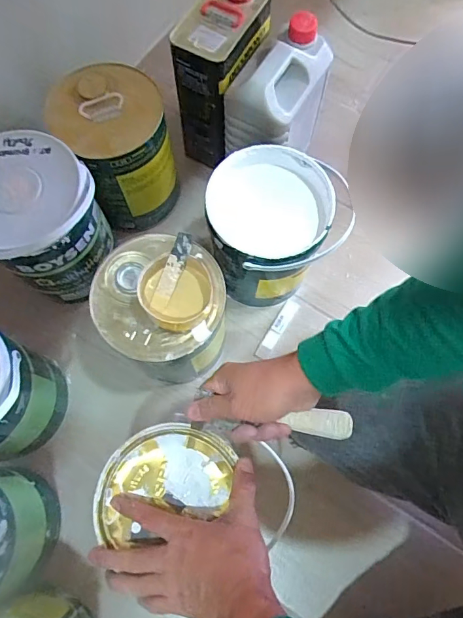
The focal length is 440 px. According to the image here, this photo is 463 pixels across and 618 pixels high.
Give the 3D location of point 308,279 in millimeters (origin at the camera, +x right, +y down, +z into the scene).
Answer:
(130, -49, 736)

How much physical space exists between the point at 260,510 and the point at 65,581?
0.287 m

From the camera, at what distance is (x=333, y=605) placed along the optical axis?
60.7cm

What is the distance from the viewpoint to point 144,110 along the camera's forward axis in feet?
2.067

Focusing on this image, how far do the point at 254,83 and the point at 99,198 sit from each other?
286 mm

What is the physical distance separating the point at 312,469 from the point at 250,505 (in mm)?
247

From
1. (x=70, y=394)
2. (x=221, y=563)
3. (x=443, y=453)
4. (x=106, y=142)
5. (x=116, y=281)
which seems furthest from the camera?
(x=70, y=394)

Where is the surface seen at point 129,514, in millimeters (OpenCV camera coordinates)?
(-104, 210, 447)

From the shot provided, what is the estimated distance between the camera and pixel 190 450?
1.548 ft

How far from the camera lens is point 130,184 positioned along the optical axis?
0.657m

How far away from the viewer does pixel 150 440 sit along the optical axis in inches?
18.66

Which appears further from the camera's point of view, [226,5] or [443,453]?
[226,5]

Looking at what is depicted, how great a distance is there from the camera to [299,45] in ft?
2.043

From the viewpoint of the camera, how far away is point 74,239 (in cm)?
57.2

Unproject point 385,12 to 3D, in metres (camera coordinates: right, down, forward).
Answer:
(0.324, -0.624, 0.917)

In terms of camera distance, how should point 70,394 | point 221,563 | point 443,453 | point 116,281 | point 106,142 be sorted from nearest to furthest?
1. point 221,563
2. point 443,453
3. point 116,281
4. point 106,142
5. point 70,394

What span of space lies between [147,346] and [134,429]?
21.8 cm

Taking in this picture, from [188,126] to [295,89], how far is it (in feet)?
0.646

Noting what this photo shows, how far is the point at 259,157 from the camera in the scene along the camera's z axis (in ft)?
2.008

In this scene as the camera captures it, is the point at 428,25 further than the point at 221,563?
Yes

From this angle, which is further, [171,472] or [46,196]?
[46,196]

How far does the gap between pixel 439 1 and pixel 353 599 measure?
3.638ft

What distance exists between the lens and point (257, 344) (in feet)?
2.327
